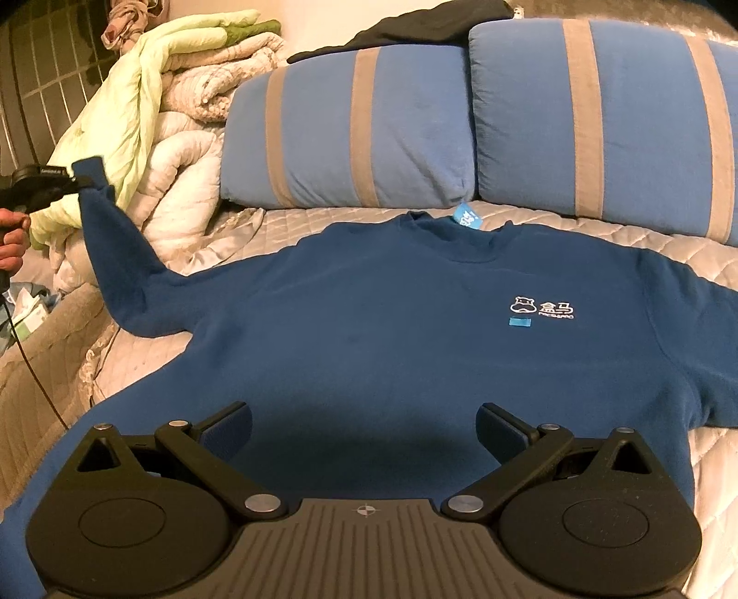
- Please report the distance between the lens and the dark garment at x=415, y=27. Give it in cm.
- About 44.1 cm from the camera.
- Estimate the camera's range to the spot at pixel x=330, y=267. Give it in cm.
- Close to 41.7 cm.
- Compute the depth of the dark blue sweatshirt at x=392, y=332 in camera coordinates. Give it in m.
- About 0.302 m from the camera.
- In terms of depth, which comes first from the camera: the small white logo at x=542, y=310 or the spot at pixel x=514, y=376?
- That would be the spot at pixel x=514, y=376.
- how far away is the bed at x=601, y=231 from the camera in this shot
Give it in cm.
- About 37.8 cm.
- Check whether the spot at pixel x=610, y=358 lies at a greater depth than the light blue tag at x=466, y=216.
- Nope
